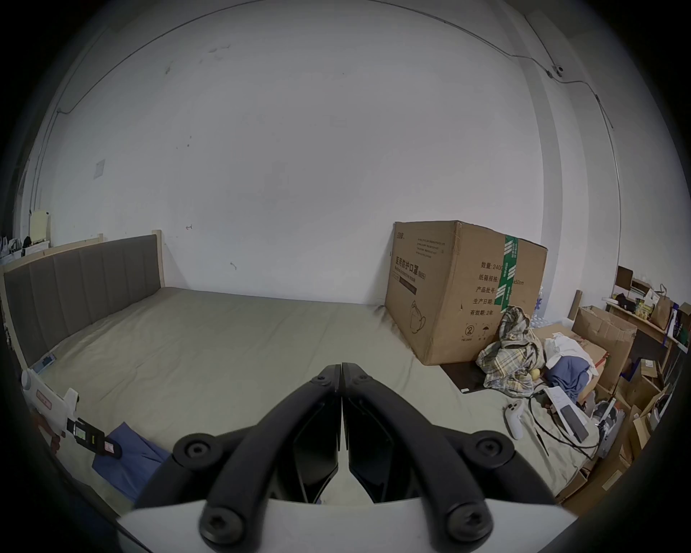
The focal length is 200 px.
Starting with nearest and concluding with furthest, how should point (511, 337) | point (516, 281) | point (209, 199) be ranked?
point (511, 337)
point (516, 281)
point (209, 199)

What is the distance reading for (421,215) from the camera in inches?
43.88

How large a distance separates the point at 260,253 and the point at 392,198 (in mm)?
812

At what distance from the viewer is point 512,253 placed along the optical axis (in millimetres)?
571

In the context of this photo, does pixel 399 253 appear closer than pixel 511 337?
No

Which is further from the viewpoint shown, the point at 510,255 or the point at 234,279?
the point at 234,279

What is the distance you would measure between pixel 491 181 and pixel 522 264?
83.7cm

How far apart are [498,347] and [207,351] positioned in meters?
1.06

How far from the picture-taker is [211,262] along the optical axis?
3.561 ft

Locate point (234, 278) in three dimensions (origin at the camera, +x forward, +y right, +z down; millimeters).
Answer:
(1123, -676, 11)

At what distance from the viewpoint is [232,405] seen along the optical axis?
38.6 cm

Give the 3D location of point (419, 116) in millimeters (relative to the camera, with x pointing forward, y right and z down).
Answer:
(952, 450, -984)

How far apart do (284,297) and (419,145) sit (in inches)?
47.93

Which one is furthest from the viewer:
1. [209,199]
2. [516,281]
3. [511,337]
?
[209,199]

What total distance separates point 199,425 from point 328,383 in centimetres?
48.1

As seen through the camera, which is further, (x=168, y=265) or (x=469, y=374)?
(x=168, y=265)

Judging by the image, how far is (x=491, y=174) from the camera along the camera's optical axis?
1.05 meters

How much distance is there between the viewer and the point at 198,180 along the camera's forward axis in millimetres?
953

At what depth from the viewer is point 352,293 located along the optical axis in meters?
1.20

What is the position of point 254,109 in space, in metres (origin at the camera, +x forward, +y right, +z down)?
(0.877, -0.548, -1.003)

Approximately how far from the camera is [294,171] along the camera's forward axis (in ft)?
3.30

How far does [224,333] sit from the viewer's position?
0.69 metres

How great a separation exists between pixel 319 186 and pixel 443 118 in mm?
934
